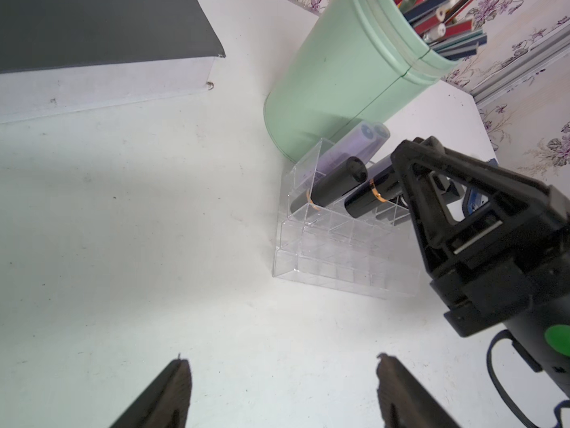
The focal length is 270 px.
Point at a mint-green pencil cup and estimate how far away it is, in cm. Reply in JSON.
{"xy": [365, 63], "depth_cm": 18.9}
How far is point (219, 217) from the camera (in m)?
0.233
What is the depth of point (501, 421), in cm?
34.3
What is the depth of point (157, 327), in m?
0.186
